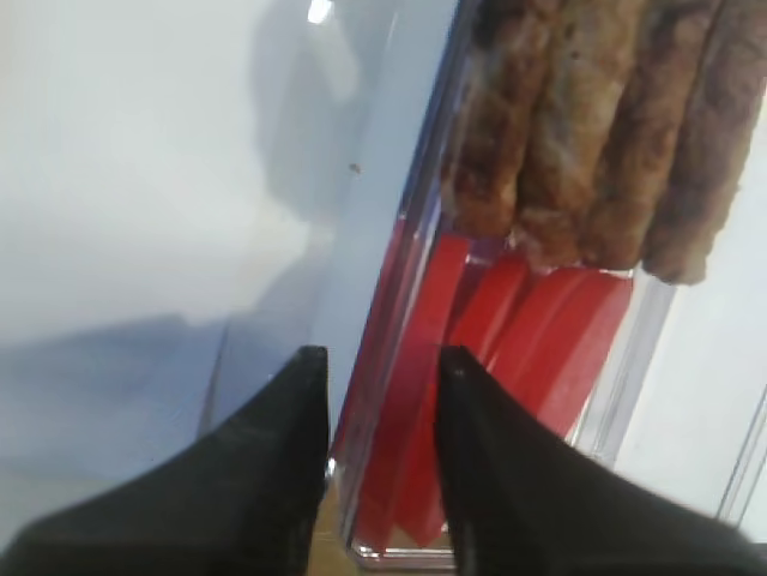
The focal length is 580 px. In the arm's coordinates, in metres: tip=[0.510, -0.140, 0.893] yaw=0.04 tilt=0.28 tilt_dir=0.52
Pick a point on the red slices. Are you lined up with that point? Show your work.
Red slices: pixel (526, 331)
Going straight down, the gripper lands at: (378, 379)
Offset right in the picture ≈ 0.039 m
Offset up in the picture ≈ 0.004 m
Picture right, in the arm's axes = (cos(yaw), sin(yaw)) = (cos(0.04), sin(0.04)) = (0.999, 0.040)
Picture up, in the arm's axes = (-sin(yaw), cos(yaw)) = (-0.040, 0.999)
Move = offset right × picture right + offset up × picture up = 0.039 × (0.999, 0.040) + 0.004 × (-0.040, 0.999) = (0.039, 0.006) m
Target = tip + move = (0.510, -0.140) + (0.039, 0.006) = (0.549, -0.134) m
Length of the move = √(0.039² + 0.006²) = 0.039 m
Lined up (within 0.02 m)? 0.039 ≥ 0.02, so no
